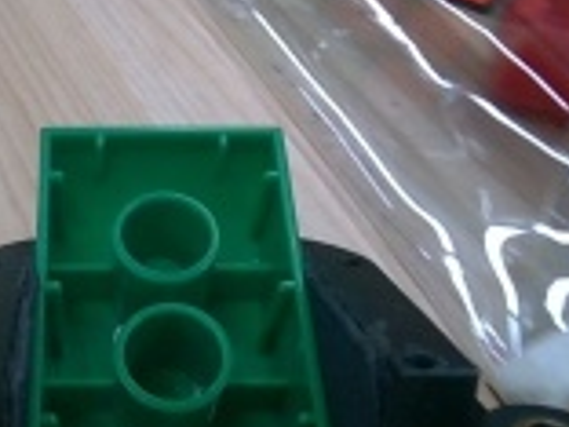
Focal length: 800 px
[INFO] pixel (497, 78) distance to camera: 18.9 cm.
[INFO] camera range gap pixel (406, 34) over pixel (326, 414): 11.2 cm.
[INFO] d(pixel (151, 355), pixel (497, 78)): 12.6 cm.
[INFO] depth at pixel (34, 74): 16.4 cm.
[INFO] more distant: pixel (406, 366) or pixel (395, 180): Pixel (395, 180).
[INFO] depth reading for pixel (151, 355): 8.7 cm.
